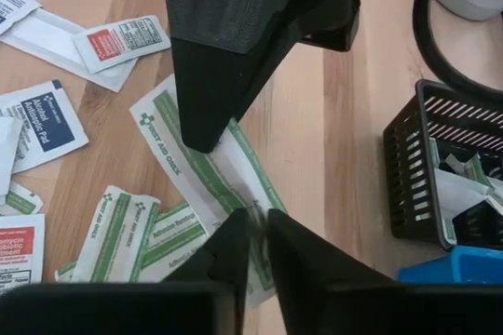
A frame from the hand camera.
(1) Should the jaws be shifted right to match up with the thin white packet at pixel (39, 105)? True or false?
Solution: False
(2) Should the jaws be shifted right to match up with the blue bin at pixel (474, 265)? True or false?
Solution: True
(3) Should the jaws be shifted right to match up with the black bin at pixel (472, 127)? True or false?
Solution: True
(4) What is the forward (approach-axis) distance from the jaw tips to the black bin at pixel (472, 127) (cm)? Leave out the unit.
Solution: 13.5
(5) Forward gap along the gripper's pointing direction between gripper tips and the thin white packet at pixel (39, 105) (cm)? Leave out the unit.
Solution: 9.2
(6) Could you estimate how far the blue bin at pixel (474, 265) is from the camera (cm)? Leave out the unit.
Solution: 17.5
